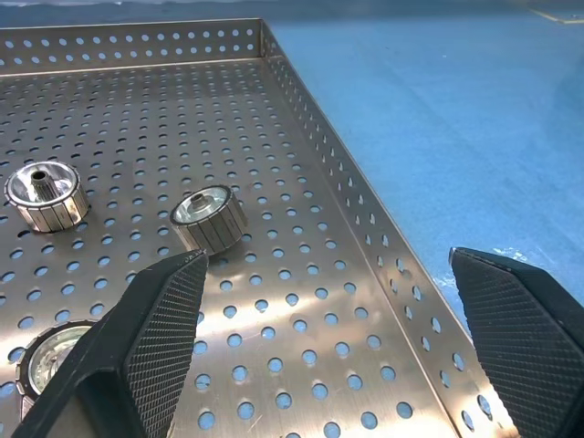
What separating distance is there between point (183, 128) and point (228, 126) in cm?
3.8

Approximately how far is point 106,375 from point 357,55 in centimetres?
47.6

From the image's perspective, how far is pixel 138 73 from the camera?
0.381 m

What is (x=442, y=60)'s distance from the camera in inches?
18.03

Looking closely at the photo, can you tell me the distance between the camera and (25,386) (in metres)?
0.127

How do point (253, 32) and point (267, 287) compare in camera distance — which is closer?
point (267, 287)

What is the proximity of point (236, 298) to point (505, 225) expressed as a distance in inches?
7.54

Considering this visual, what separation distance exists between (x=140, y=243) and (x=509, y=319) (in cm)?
19.3

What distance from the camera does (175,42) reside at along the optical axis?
1.284 feet

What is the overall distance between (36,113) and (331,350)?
0.322 metres

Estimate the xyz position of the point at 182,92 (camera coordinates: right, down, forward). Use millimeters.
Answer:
(-102, -123, 355)

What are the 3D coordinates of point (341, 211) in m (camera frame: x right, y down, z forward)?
(0.038, -0.004, 0.242)

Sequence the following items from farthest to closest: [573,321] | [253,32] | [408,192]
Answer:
[253,32], [408,192], [573,321]

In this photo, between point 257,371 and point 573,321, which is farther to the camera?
point 257,371

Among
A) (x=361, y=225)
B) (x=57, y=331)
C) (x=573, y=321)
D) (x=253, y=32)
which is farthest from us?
(x=253, y=32)

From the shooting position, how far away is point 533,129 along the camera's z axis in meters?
0.350

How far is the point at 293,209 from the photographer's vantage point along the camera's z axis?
242mm

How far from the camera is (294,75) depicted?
0.312 meters

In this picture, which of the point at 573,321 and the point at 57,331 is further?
the point at 57,331

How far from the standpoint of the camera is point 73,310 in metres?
0.180

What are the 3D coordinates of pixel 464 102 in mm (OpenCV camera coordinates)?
(192, -123, 382)

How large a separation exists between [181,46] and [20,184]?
0.256 metres

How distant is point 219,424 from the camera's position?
148mm
